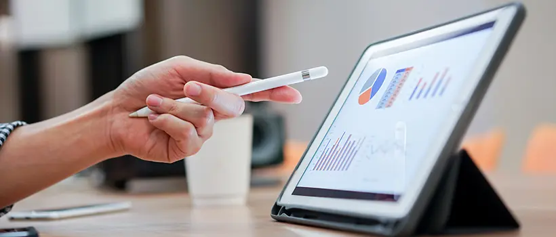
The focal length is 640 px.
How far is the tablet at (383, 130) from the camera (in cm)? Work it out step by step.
Edge pixels: (272, 215), (523, 5)
True span: about 30.2 cm
Span in the image = sqrt((523 - 272)^2 + (215 - 5)^2) = 327 px
Depth = focal length * true span / span in the image = 640 * 30.2 / 327 = 59.1 cm
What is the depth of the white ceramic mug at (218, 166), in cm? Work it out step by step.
Edge pixels: (221, 120), (221, 205)
True span: about 14.5 cm
Span in the image = 205 - 120 = 85 px
Depth = focal length * true span / span in the image = 640 * 14.5 / 85 = 109.2 cm
